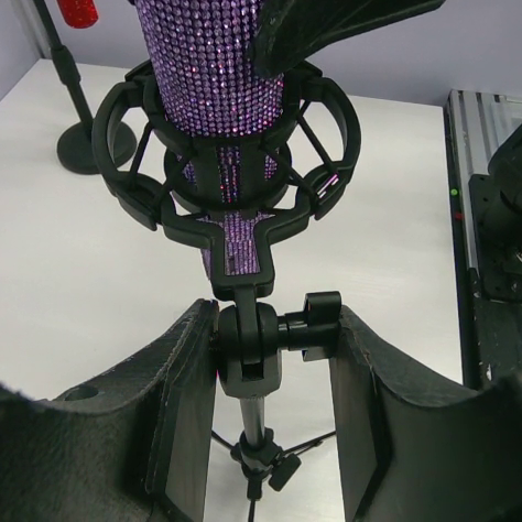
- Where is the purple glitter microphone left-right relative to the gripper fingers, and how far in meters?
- left by 0.017 m
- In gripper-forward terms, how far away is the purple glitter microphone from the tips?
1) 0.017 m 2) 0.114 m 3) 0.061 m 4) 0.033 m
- 4
